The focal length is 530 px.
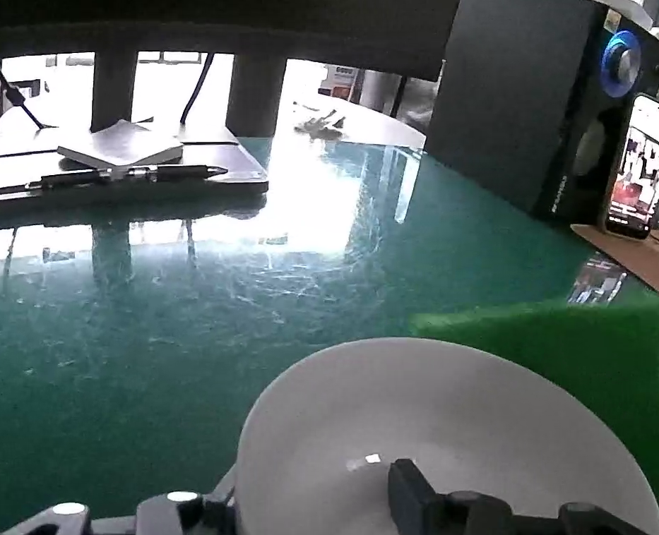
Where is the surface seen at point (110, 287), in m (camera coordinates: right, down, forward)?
(-0.109, 0.008, 0.246)

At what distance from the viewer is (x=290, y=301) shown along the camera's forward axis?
0.26 metres

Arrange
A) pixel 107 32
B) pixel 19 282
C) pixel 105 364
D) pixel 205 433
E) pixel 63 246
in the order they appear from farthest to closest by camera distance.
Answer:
pixel 107 32, pixel 63 246, pixel 19 282, pixel 105 364, pixel 205 433

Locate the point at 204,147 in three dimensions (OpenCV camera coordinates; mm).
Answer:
(-104, -103, 430)

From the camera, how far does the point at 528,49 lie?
0.46 m

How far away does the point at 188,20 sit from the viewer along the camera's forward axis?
33.4 cm

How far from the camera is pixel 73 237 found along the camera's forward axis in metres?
0.28

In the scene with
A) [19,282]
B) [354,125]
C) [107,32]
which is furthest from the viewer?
[354,125]

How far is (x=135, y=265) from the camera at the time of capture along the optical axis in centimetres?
26.8

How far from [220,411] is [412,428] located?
0.264ft

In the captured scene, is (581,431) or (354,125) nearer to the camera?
(581,431)

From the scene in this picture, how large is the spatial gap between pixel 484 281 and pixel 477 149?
259 mm

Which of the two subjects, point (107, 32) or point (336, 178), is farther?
point (336, 178)

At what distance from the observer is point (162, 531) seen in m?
0.08

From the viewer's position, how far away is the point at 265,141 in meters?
0.52

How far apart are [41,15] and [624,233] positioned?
55.0 cm

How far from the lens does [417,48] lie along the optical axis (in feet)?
1.35

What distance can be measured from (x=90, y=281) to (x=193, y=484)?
0.447 feet

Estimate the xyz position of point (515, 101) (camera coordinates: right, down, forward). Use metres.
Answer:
(0.183, -0.170, 0.485)

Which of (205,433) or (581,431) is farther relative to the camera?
(205,433)

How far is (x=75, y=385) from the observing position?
0.595ft

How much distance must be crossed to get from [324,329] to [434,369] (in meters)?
0.11

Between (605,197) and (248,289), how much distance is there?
38.2cm
